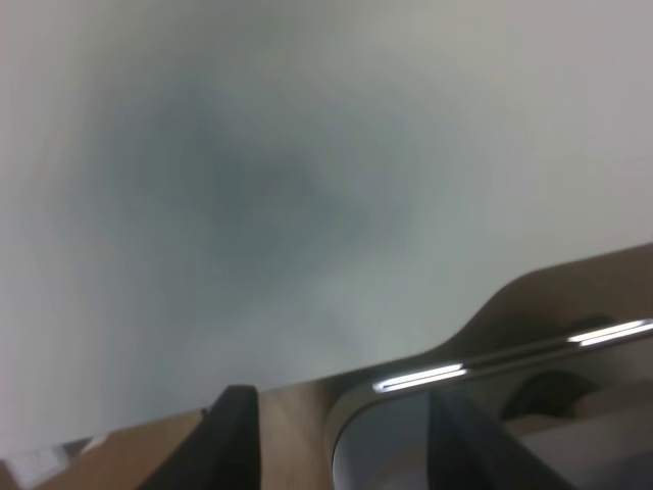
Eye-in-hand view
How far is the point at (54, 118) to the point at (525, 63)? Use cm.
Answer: about 19.7 cm
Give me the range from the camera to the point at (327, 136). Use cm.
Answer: about 26.2 cm
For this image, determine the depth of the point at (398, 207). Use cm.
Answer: about 26.6 cm
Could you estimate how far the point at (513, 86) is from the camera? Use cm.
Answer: about 26.6 cm
